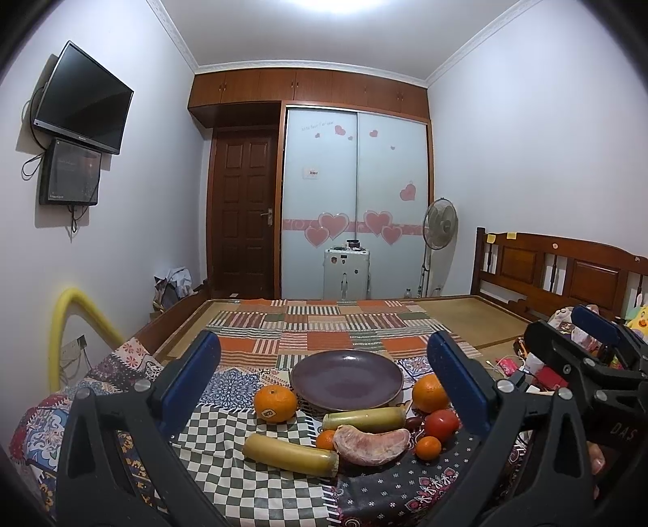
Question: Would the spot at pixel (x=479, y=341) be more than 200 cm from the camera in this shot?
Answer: no

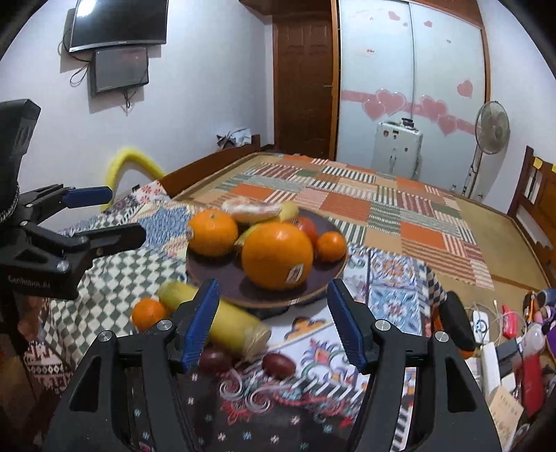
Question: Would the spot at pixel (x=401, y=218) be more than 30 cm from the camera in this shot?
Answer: yes

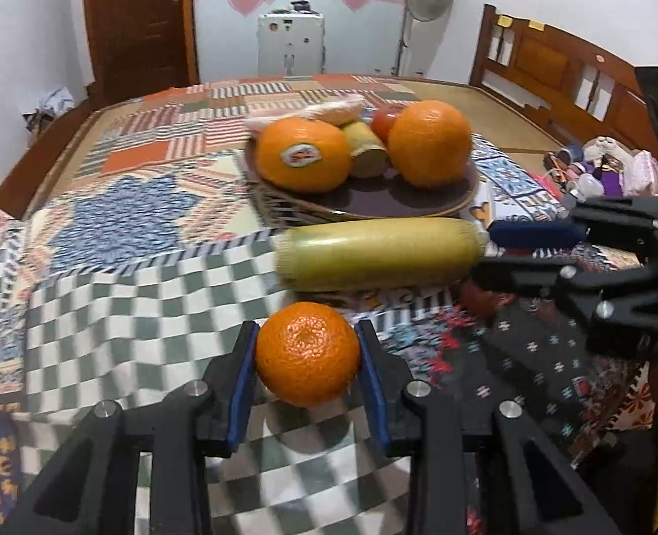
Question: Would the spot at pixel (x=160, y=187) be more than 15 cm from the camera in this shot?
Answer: yes

